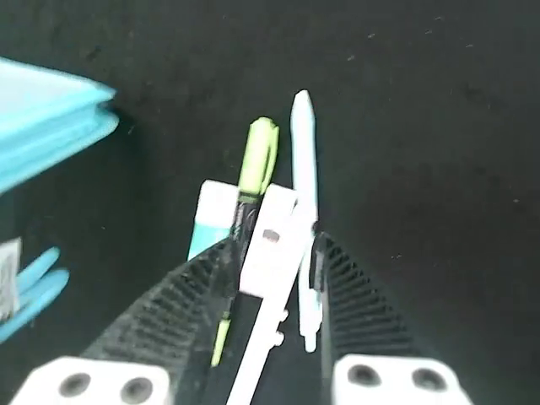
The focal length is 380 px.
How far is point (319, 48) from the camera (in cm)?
22.1
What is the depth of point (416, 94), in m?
0.222
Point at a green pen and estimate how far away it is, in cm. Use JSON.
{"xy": [261, 147], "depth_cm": 21.3}
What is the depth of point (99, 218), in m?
0.222
